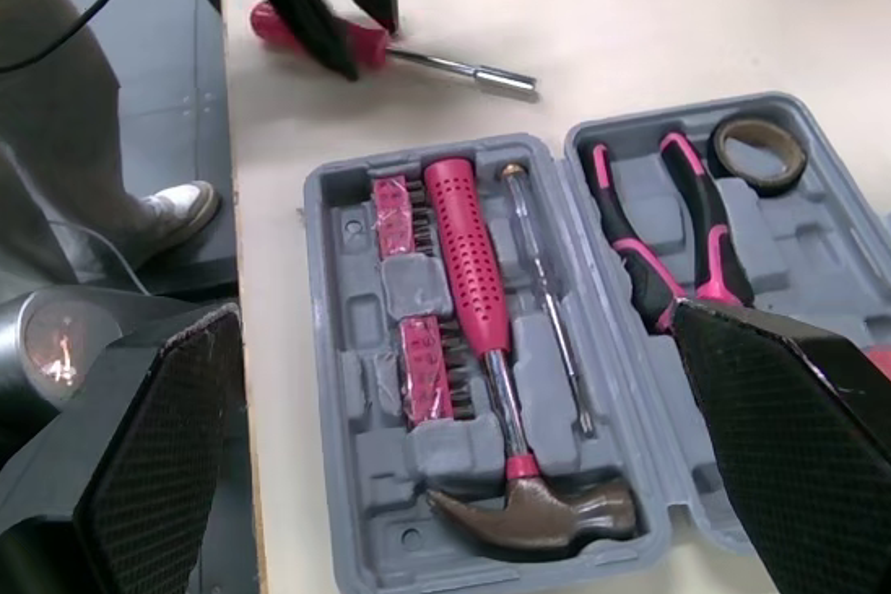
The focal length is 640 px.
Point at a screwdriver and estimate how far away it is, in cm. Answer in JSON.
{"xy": [371, 43], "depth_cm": 36.2}
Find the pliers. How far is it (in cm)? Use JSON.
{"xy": [721, 279], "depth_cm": 26.5}
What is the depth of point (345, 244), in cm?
30.7
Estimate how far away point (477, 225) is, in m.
0.292
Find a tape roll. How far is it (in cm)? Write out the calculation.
Location: (758, 132)
Edge pixels: (712, 135), (800, 174)
Size in the image = sqrt((800 - 712)**2 + (174 - 135)**2) = 96 px
Actual size ~ 4.3 cm
Depth = focal length * actual size / size in the image = 640 * 4.3 / 96 = 28.7 cm
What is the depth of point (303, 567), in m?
0.243
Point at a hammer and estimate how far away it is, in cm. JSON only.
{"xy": [537, 521], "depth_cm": 22.8}
